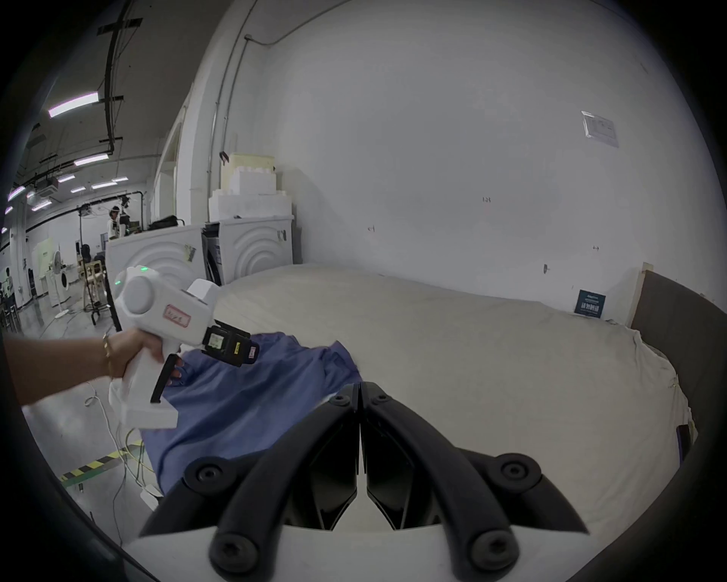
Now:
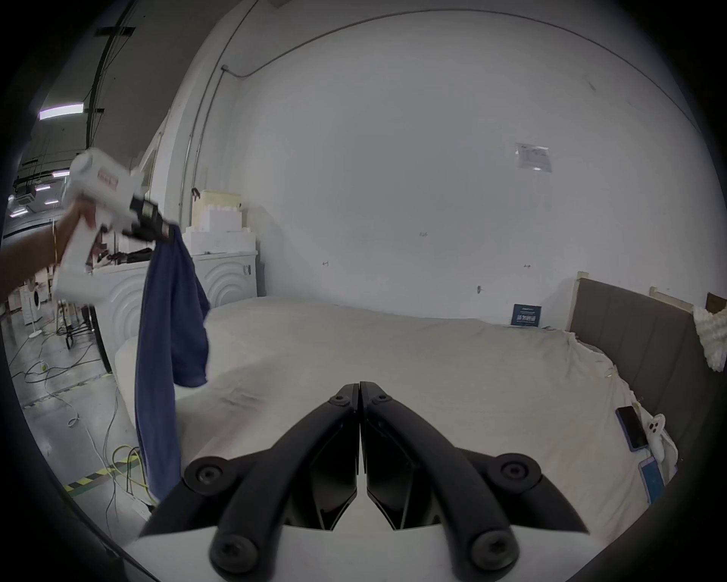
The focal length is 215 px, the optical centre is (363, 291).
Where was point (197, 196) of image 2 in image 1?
[225, 160]
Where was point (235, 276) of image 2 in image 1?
[269, 242]
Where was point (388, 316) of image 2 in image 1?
[444, 292]
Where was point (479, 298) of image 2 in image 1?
[545, 279]
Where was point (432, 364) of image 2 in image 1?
[509, 356]
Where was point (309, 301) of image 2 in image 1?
[351, 270]
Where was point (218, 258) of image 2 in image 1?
[249, 223]
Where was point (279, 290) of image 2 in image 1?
[318, 256]
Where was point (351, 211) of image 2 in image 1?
[402, 170]
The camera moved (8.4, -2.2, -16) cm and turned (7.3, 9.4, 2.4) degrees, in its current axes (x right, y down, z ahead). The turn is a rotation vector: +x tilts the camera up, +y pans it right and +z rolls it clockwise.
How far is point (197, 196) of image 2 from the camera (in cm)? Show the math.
Same point in image 1: (225, 160)
Lens distortion: too large to triangulate
Depth ≈ 126.1 cm
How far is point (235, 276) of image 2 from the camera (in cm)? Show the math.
Same point in image 1: (269, 242)
Lens distortion: too large to triangulate
Depth ≈ 138.0 cm
